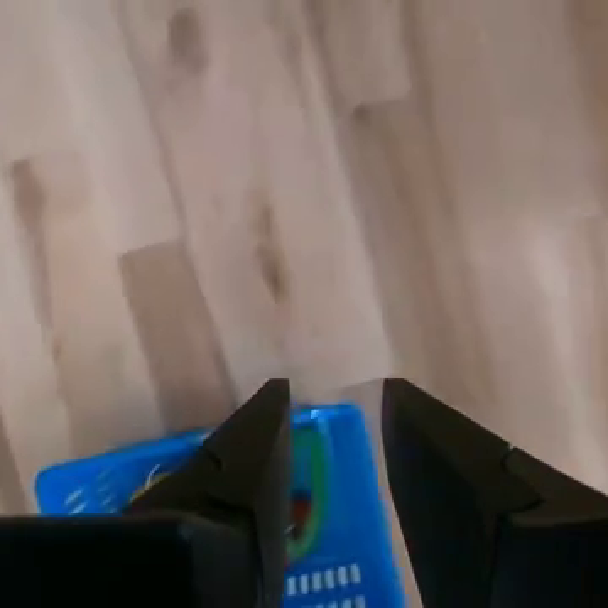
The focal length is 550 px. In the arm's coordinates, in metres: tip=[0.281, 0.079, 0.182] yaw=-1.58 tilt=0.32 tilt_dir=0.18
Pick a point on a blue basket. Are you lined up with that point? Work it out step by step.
Blue basket: pixel (342, 575)
Where the gripper would land: (338, 325)
Offset right in the picture ≈ 0.002 m
Offset up in the picture ≈ -0.132 m
Picture right, in the arm's axes = (cos(yaw), sin(yaw)) = (cos(-1.58), sin(-1.58)) = (-0.009, -1.000)
Picture up, in the arm's axes = (-sin(yaw), cos(yaw)) = (1.000, -0.009)
Move = offset right × picture right + offset up × picture up = 0.002 × (-0.009, -1.000) + (-0.132) × (1.000, -0.009) = (-0.132, -0.001) m
Goal = tip + move = (0.281, 0.079) + (-0.132, -0.001) = (0.149, 0.078) m
Distance to move = √((-0.132)² + (-0.001)²) = 0.132 m
Lined up (within 0.02 m)? 0.132 ≥ 0.02, so no
